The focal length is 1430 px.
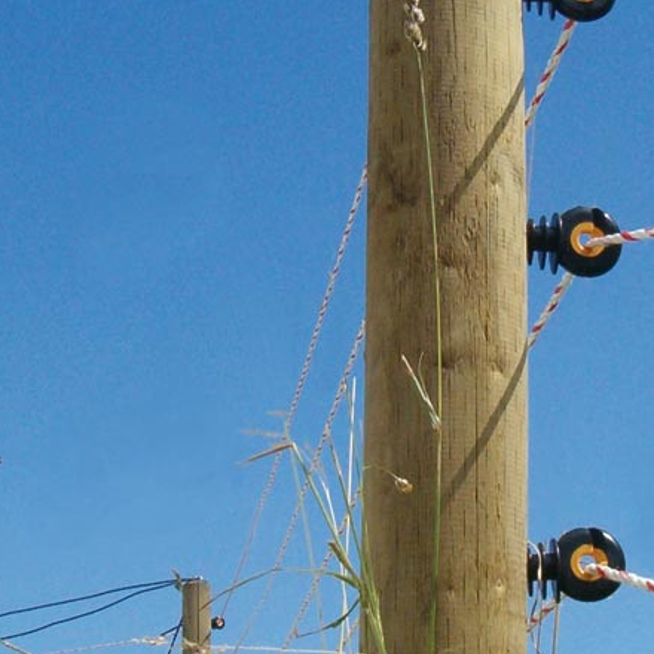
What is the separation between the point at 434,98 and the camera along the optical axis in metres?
2.06

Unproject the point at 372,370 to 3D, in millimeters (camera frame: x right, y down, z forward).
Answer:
(67, 64, 2096)

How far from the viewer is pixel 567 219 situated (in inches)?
86.1

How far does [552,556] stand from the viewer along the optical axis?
2.11 metres

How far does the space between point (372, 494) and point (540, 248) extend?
46 cm

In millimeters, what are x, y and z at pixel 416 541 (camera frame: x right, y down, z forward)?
(124, 294, 1975)

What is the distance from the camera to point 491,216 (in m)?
2.05

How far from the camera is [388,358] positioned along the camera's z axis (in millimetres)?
2053

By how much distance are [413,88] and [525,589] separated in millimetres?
741

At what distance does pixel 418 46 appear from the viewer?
2.05 meters

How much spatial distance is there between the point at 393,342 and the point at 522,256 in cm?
24

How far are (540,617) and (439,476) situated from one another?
0.37 metres

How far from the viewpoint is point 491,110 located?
207 centimetres

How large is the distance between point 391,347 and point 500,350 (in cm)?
16

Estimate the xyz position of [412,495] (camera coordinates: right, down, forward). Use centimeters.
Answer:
(12, 23, 199)

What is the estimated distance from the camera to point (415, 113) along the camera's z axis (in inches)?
81.7

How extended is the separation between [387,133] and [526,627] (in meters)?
0.75

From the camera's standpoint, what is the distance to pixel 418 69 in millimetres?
2094
